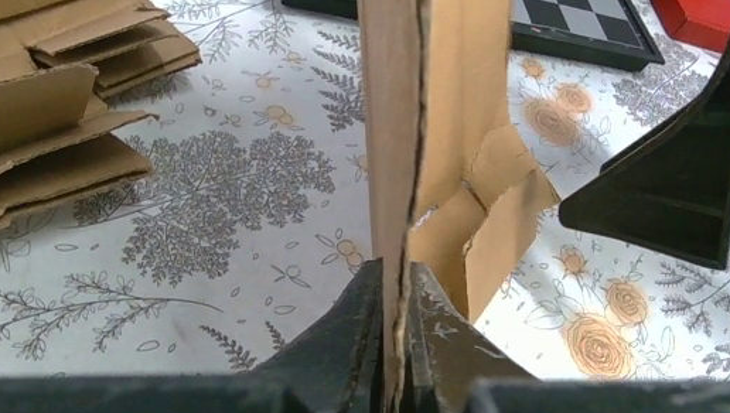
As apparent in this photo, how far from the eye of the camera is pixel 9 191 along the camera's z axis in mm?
244

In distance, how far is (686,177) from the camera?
252mm

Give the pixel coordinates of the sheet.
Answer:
(436,37)

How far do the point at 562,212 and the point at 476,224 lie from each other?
42mm

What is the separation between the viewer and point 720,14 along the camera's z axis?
1.823 ft

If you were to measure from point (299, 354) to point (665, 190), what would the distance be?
0.224 meters

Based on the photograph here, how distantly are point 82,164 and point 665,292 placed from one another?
323 millimetres

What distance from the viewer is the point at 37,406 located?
3.3 cm

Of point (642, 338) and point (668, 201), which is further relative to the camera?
point (642, 338)

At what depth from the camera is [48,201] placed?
0.820 ft

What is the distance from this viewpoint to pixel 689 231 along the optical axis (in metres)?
0.257

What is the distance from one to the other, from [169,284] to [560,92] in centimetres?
31.3

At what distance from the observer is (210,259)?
291mm

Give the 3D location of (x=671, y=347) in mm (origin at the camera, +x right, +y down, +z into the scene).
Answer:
(174, 80, 334)

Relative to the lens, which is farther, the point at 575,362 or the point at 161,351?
the point at 575,362

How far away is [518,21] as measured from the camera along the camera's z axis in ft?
1.473

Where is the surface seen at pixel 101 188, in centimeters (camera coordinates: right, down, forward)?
(-11.0, -0.8, 26.2)

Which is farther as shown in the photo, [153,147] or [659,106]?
[659,106]
